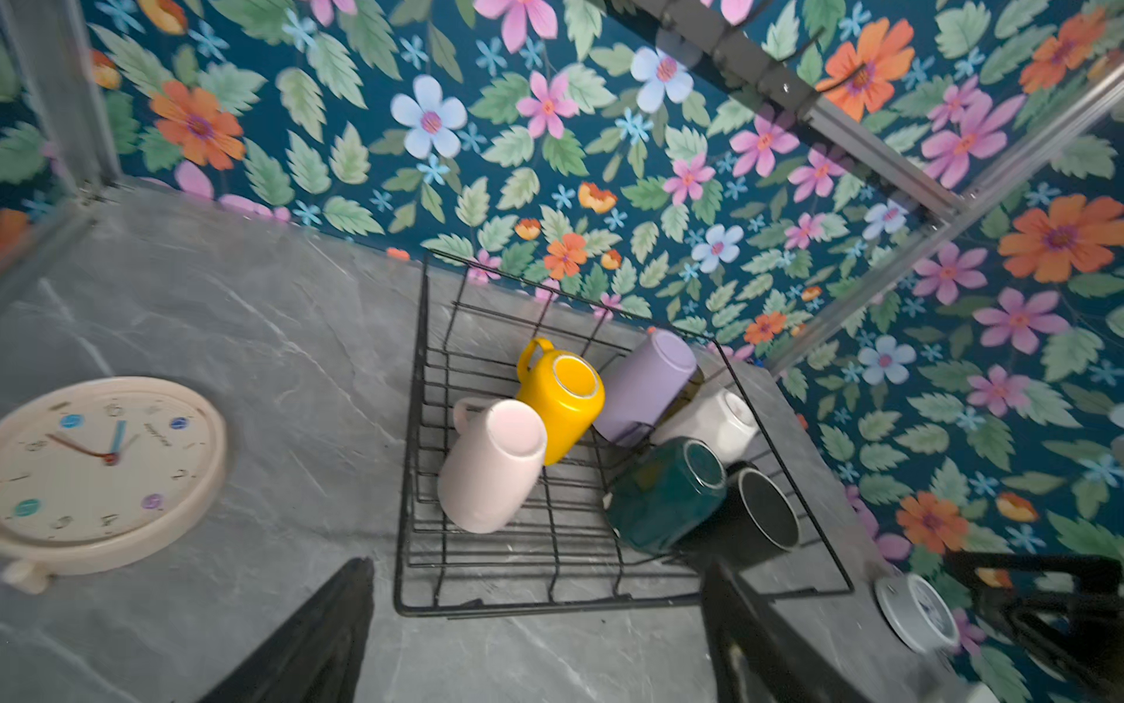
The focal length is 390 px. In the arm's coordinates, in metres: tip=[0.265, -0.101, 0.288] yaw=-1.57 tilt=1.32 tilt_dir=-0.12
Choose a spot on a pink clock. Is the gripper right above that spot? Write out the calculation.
Pink clock: pixel (103, 475)
Going straight down, the gripper lands: below the picture
Error right in the picture: about -0.210 m
Error up in the picture: about 0.114 m
Picture right, in the arm's axes = (cos(yaw), sin(yaw)) = (cos(-1.57), sin(-1.57)) = (0.001, -1.000)
Picture up, in the arm's axes = (-sin(yaw), cos(yaw)) = (1.000, 0.001)
Move = error right * picture right + error up * picture up = -0.210 * (0.001, -1.000) + 0.114 * (1.000, 0.001) = (0.114, 0.210) m
Goal = tip + move = (0.265, -0.101) + (0.114, 0.210) = (0.379, 0.109) m
Distance to move = sqrt(0.114^2 + 0.210^2) = 0.239 m
Lined up (within 0.02 m)? 0.239 >= 0.02, so no
